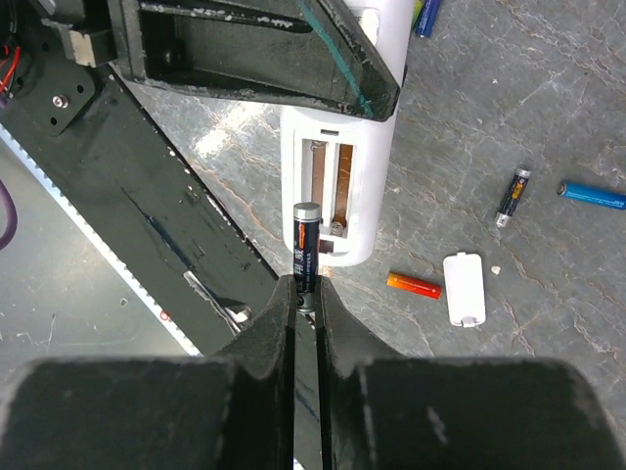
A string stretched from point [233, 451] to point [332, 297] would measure 0.075 m.
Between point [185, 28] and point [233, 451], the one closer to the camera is point [233, 451].
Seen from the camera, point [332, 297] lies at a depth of 0.117 m.
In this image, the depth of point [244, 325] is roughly 0.352 m.
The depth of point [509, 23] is 0.241 m.
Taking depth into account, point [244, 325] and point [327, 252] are 0.205 m apart.
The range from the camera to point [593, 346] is 0.295 m.
